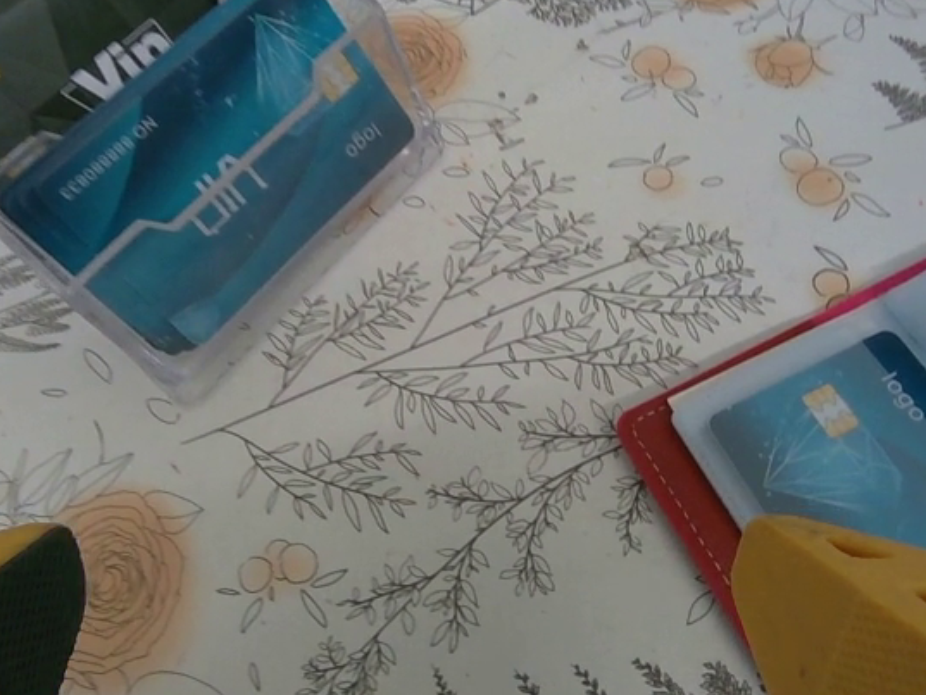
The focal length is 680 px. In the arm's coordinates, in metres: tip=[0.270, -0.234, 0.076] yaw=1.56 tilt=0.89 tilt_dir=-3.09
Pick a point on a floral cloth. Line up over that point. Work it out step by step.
Floral cloth: pixel (687, 85)
Spot straight below the gripper: (433, 583)
Error right in the image ~ 0.083 m
Error up in the image ~ 0.138 m
Image right, in the arm's axes = (cos(yaw), sin(yaw)) = (cos(1.56), sin(1.56)) = (0.011, 1.000)
Image up, in the arm's axes = (-sin(yaw), cos(yaw)) = (-1.000, 0.011)
Move = error right * image right + error up * image up = 0.083 * (0.011, 1.000) + 0.138 * (-1.000, 0.011) = (-0.137, 0.085) m
Target = tip + move = (0.270, -0.234) + (-0.137, 0.085) = (0.133, -0.149) m
Length of the move = sqrt((-0.137)**2 + 0.085**2) = 0.161 m
Lined up already (within 0.02 m)? 0.161 >= 0.02, so no
